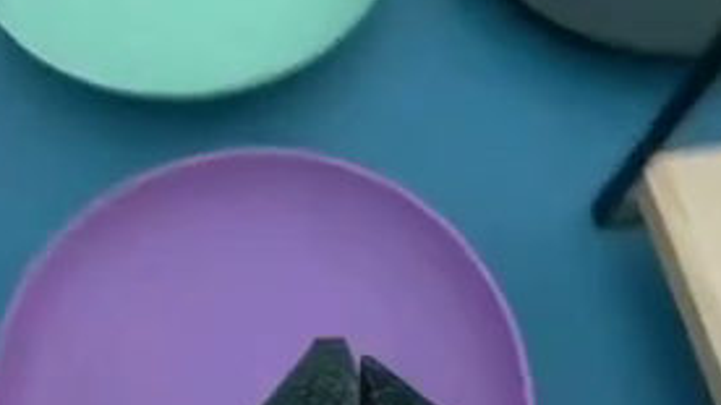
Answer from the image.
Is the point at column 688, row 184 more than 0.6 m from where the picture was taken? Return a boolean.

false

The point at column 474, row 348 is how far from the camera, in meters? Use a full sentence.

The point at column 474, row 348 lies at roughly 0.324 m from the camera.

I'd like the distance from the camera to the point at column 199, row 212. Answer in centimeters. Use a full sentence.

Along the camera's viewing axis, the point at column 199, row 212 is 34.1 cm out.

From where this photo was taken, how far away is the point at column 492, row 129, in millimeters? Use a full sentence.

The point at column 492, row 129 lies at roughly 390 mm from the camera.

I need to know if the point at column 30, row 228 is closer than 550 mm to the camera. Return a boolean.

true

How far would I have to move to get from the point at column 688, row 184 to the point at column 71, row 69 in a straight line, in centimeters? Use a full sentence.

The segment joining the point at column 688, row 184 and the point at column 71, row 69 has a length of 25.0 cm.

